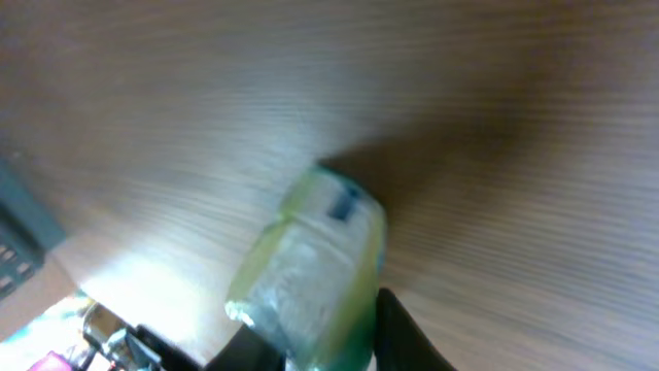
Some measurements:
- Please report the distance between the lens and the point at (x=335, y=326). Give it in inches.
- It's roughly 2.7 in from the lens.
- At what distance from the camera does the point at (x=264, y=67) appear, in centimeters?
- I'd say 8.8 cm.
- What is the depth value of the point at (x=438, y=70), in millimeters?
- I'd say 65 mm.
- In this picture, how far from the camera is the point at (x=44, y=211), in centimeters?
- Depth: 37.6 cm.
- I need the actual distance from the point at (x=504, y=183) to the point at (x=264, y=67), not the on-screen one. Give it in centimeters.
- ~6.5 cm
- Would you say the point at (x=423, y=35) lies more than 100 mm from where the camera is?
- No
